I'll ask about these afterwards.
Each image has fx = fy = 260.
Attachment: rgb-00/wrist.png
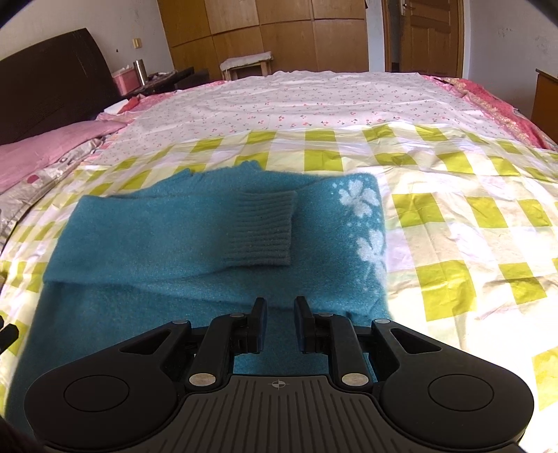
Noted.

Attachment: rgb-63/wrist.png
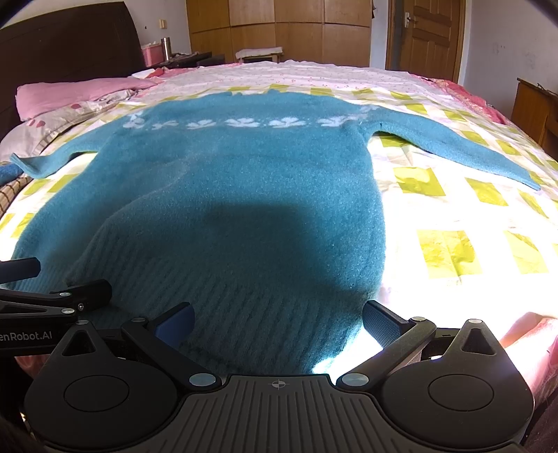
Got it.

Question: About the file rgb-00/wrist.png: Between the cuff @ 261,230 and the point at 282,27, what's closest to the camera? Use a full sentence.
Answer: In the comparison between the cuff @ 261,230 and the point at 282,27, the closer to the camera is the cuff @ 261,230.

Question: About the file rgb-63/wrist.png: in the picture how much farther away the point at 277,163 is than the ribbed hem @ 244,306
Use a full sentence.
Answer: The front-to-back separation from the ribbed hem @ 244,306 back to the point at 277,163 is 9.0 centimeters.

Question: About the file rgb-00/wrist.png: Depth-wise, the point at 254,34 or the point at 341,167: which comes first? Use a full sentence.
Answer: The nearer to the camera, of the point at 254,34 and the point at 341,167, is the point at 341,167.

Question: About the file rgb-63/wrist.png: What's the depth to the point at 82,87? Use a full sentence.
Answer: The distance from the camera to the point at 82,87 is 71.2 centimeters.

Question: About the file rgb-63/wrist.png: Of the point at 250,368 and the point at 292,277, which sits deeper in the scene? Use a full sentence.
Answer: Between the point at 292,277 and the point at 250,368, the one that lies farther from the camera is the point at 292,277.

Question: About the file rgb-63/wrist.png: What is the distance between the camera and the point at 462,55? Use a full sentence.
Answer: The picture puts the point at 462,55 at a depth of 183.3 centimeters.

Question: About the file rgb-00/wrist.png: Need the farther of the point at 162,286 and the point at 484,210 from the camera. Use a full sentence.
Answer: Of the point at 162,286 and the point at 484,210, the one with the larger depth is the point at 484,210.

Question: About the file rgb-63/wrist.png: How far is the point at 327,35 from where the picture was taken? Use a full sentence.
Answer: Measured from the camera, the point at 327,35 is 172.2 centimeters away.

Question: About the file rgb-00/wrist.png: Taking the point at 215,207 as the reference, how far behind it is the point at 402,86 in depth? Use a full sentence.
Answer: Relative to the camera, the point at 402,86 is deeper than the point at 215,207 by 40.0 centimeters.

